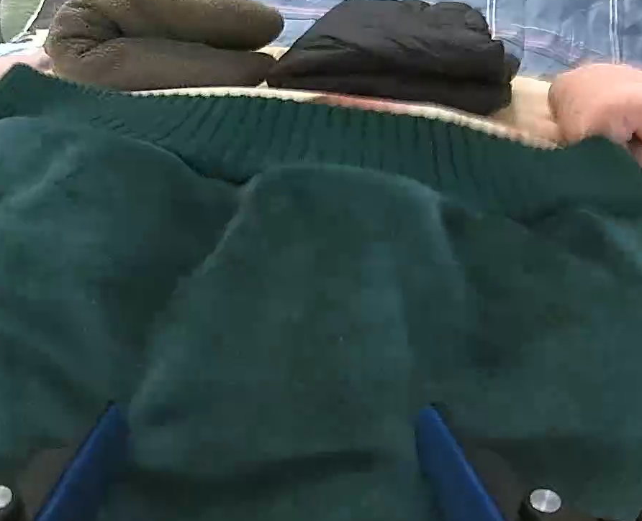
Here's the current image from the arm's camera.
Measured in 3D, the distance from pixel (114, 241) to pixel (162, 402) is 0.055 meters.
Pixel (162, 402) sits 0.102 meters from the camera.
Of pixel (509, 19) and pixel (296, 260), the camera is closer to pixel (296, 260).
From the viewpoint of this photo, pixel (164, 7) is 0.384 meters away.
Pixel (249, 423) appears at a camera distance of 0.101 meters.
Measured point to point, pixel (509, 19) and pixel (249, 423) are 1.012 meters apart.
